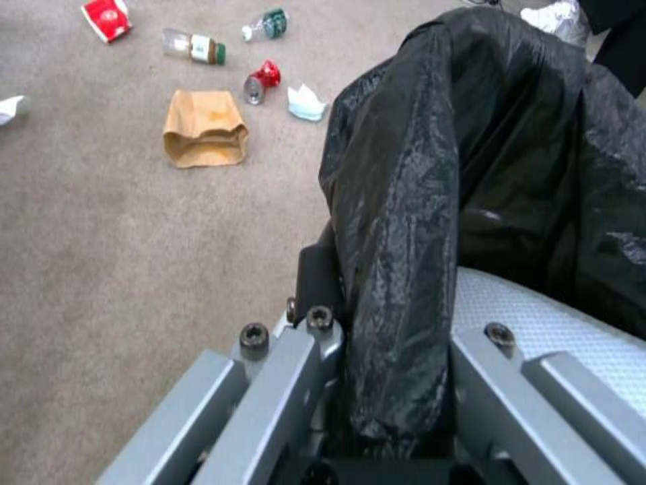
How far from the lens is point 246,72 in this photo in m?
0.954

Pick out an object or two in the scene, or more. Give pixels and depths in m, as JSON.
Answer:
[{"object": "black bag", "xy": [471, 168], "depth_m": 0.179}]

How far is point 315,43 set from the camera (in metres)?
1.137

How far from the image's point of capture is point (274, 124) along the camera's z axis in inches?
33.26

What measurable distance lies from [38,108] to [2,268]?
344 mm

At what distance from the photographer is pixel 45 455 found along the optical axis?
40.4cm

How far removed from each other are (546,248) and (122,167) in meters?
0.736

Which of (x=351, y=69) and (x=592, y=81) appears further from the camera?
(x=351, y=69)

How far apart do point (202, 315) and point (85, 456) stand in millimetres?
198

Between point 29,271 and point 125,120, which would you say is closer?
point 29,271

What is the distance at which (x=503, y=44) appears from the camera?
0.466 ft

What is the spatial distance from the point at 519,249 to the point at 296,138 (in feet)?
2.247

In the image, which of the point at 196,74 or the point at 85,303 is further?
the point at 196,74

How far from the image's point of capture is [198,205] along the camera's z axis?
0.657m

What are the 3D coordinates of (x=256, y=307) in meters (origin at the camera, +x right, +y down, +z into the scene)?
(-0.114, 0.083, 0.562)

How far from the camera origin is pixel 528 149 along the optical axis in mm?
177

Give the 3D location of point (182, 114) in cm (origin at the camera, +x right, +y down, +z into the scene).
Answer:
(-29.5, -20.0, 68.0)

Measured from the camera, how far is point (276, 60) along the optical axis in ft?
3.367
